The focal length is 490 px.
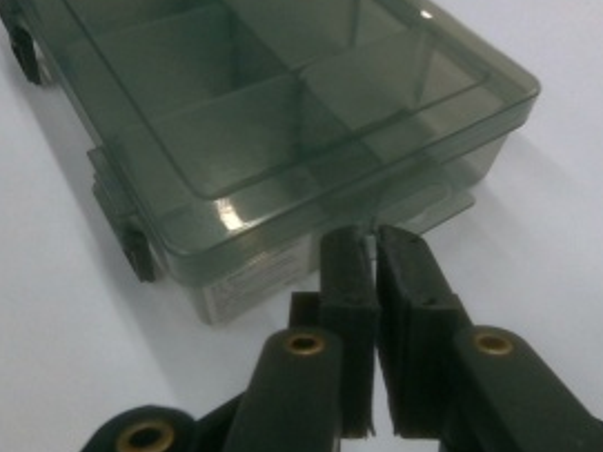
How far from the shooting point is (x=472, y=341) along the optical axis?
0.225 feet

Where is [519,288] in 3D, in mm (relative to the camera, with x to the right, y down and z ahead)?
(77, 22, 166)

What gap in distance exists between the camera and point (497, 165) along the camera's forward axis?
20.2 centimetres

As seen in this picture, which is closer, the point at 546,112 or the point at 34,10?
the point at 34,10

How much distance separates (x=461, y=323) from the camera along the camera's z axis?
0.07m

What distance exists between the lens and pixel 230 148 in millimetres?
139

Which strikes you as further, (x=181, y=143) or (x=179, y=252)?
(x=181, y=143)

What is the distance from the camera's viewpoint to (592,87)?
0.24m

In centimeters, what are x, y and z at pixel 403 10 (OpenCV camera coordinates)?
(4.2, -8.8, 19.6)

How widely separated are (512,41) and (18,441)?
0.28m

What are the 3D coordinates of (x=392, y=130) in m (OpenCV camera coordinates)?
(0.028, -0.029, 0.148)

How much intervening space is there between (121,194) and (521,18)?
247 mm

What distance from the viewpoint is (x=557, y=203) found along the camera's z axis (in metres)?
0.19

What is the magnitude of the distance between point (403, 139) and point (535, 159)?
9.2cm

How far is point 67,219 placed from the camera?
0.18m

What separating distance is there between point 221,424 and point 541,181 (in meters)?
0.18

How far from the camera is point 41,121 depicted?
206 millimetres

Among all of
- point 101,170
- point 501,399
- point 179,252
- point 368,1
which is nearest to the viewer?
point 501,399

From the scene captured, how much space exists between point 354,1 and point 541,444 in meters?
0.20

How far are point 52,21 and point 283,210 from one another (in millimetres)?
117

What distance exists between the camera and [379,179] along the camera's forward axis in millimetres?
139

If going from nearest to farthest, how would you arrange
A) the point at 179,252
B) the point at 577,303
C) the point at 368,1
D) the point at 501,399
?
1. the point at 501,399
2. the point at 179,252
3. the point at 577,303
4. the point at 368,1
